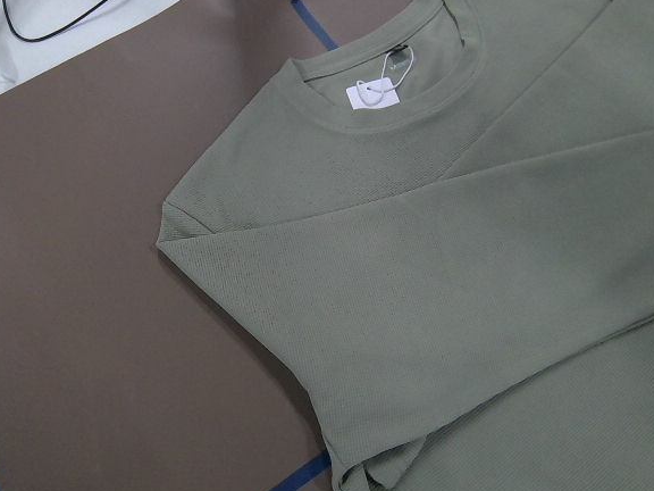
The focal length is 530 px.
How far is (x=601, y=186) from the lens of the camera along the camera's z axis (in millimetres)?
425

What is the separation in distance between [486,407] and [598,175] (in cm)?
21.0

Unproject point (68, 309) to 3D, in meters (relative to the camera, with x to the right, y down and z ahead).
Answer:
(-0.190, 0.047, 0.384)

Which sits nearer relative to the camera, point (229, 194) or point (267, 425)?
point (267, 425)

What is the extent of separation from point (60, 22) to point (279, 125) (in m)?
0.36

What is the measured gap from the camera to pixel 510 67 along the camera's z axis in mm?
472

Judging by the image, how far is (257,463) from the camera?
1.140 feet

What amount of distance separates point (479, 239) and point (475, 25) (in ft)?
0.70

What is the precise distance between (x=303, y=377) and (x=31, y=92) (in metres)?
0.34

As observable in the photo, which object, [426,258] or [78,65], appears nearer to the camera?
[426,258]

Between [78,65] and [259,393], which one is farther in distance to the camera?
[78,65]

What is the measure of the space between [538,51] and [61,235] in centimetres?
43.4

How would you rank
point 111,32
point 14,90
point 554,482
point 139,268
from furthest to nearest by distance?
point 111,32 > point 14,90 > point 139,268 > point 554,482

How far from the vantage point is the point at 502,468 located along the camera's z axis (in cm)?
34.7

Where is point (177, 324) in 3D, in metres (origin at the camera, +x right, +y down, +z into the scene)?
(-0.109, 0.057, 0.381)

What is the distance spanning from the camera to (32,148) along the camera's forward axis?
17.04 inches

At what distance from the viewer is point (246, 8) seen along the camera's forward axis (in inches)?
19.32

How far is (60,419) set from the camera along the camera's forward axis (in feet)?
1.17

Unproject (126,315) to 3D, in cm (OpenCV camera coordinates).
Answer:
(-14.7, 5.1, 38.3)

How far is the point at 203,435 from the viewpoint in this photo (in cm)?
35.3

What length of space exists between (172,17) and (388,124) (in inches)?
8.88

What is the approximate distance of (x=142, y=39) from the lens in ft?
1.56

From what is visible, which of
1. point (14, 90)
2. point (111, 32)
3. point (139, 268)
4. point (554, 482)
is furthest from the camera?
point (111, 32)
